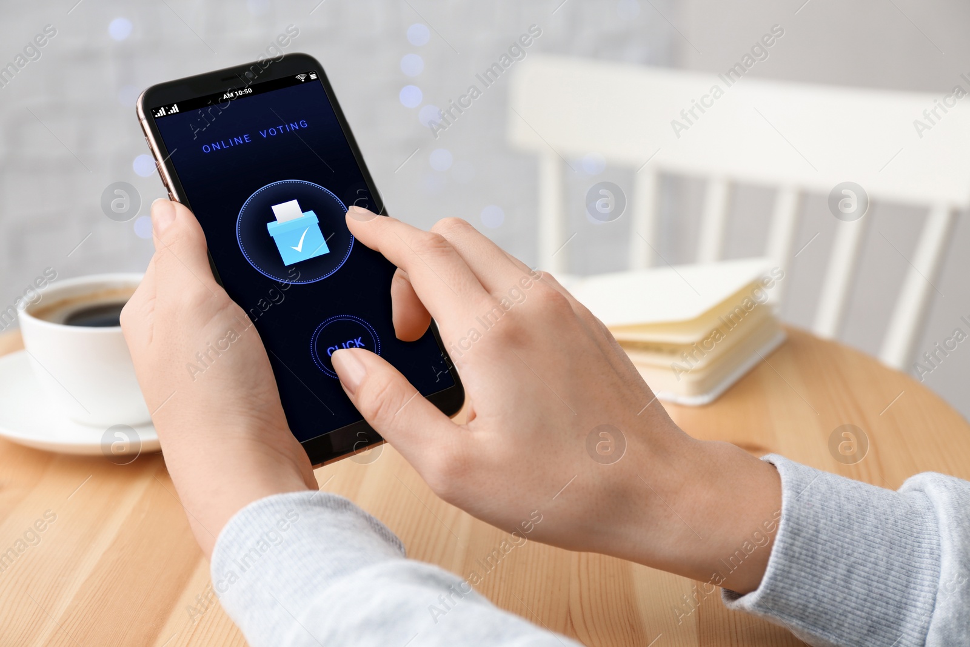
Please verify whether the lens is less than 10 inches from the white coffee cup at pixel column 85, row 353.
nope
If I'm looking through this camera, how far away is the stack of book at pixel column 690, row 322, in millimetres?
Close to 539 millimetres.
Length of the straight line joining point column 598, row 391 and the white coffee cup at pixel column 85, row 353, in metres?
My estimate is 0.221 metres.
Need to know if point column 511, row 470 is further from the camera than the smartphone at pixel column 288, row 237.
nope
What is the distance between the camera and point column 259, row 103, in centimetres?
Point column 259, row 103 sits about 45.9 centimetres away.
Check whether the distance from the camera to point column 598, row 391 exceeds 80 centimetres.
nope
